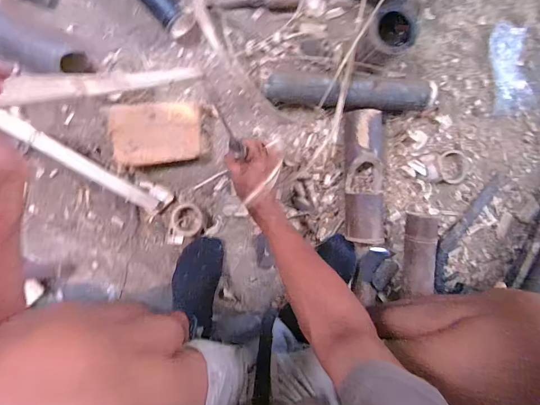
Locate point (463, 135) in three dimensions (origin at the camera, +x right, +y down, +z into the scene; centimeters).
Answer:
(45.4, -15.8, 71.6)

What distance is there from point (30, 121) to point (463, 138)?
3.039 ft

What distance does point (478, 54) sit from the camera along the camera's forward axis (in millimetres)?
711

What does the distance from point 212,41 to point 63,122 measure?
34.3 cm

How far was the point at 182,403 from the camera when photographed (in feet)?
1.05

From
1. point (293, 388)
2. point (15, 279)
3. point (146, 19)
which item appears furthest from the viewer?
point (146, 19)

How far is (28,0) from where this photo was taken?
618 mm

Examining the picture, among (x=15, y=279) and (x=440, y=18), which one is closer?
(x=15, y=279)

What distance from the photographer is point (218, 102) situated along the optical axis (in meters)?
0.67

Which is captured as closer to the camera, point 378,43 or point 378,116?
point 378,43

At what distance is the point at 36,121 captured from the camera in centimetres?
63.3

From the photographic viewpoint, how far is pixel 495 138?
726 mm

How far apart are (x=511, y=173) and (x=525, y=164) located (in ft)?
0.12

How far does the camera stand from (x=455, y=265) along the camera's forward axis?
28.50 inches

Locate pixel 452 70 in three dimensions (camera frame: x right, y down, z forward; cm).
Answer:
(42.6, -30.8, 70.1)

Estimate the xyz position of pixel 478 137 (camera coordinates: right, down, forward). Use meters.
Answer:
(0.495, -0.155, 0.720)

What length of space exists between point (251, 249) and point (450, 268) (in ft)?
1.49

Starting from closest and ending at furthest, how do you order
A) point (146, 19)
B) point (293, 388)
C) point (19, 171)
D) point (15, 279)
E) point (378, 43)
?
point (19, 171) < point (15, 279) < point (293, 388) < point (378, 43) < point (146, 19)

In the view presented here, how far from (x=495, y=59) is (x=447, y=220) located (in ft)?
1.31

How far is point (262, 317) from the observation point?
0.62 m

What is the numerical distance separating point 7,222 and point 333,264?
1.822 ft

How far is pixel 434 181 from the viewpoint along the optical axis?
0.71 meters
